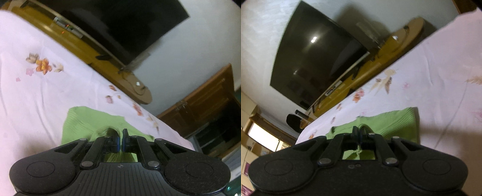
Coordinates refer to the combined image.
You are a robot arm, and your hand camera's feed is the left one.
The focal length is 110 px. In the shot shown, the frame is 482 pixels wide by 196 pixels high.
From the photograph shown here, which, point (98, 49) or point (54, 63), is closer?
point (54, 63)

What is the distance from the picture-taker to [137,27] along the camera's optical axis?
0.564 metres

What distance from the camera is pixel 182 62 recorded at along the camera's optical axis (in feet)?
3.369

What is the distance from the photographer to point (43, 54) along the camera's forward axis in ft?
0.707

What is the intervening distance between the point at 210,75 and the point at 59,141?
1719 mm

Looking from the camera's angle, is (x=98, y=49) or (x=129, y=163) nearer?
(x=129, y=163)

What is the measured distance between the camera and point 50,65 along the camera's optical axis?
0.724 feet

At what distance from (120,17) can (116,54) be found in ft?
0.831

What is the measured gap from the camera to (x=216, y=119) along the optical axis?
7.845 feet

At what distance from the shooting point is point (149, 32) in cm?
58.5

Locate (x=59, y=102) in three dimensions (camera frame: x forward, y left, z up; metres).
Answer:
(0.197, 0.119, 0.003)

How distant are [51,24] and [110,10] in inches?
14.04

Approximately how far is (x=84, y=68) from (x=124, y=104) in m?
0.184

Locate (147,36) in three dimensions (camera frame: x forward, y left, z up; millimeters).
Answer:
(606, -172, 428)

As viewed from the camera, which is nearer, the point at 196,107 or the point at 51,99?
the point at 51,99

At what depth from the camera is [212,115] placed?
4.841 feet

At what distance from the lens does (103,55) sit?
0.685 meters
